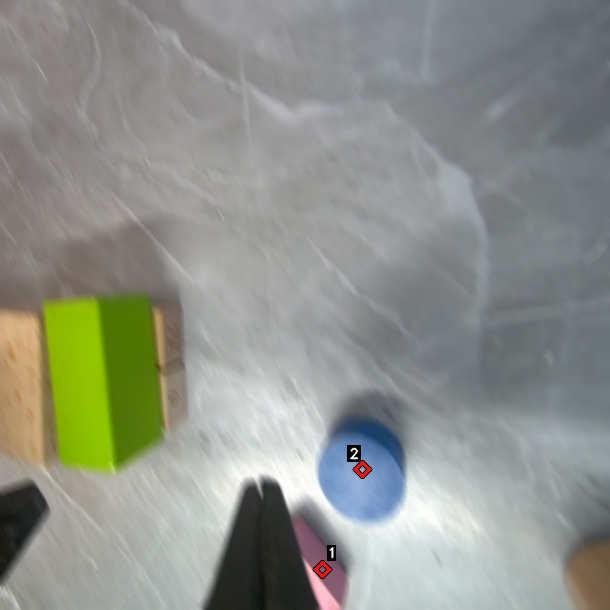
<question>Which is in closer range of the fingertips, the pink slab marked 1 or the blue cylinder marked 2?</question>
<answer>The blue cylinder.</answer>
